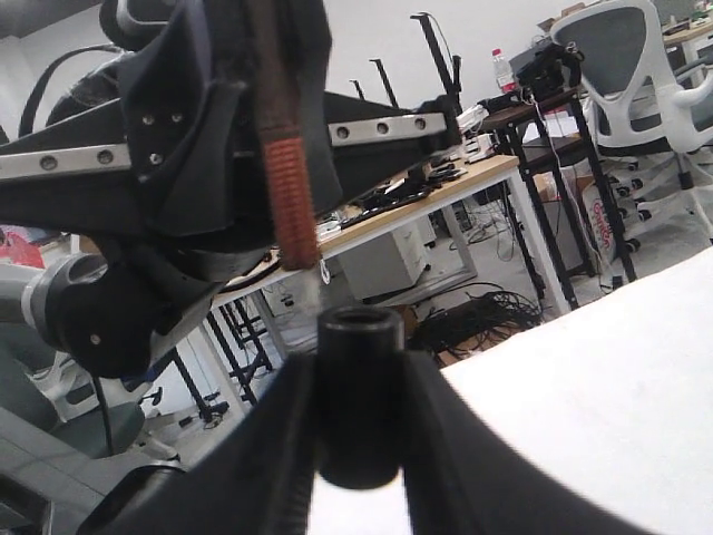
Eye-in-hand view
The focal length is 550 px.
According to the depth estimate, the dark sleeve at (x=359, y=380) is 0.11 m from the camera.
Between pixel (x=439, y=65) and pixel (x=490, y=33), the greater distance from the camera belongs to pixel (x=490, y=33).
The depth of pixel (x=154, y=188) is 0.16 m.
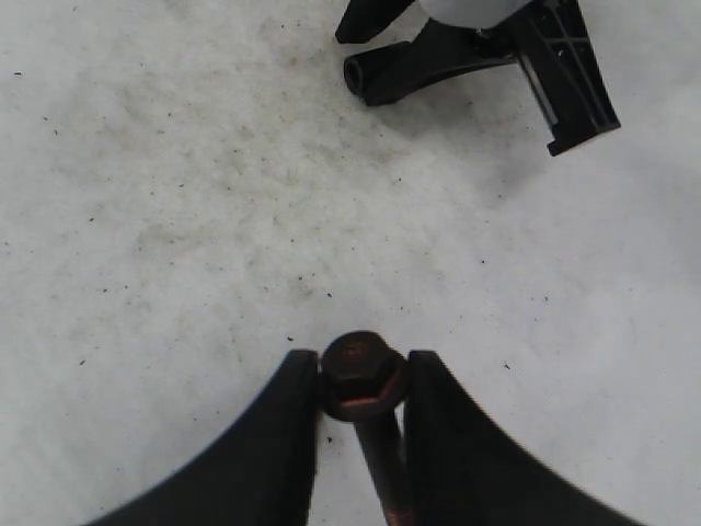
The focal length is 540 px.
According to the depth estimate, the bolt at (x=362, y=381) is 0.11 m from the camera.
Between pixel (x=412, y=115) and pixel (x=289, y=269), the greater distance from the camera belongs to pixel (x=412, y=115).
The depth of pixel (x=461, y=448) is 0.08 m.
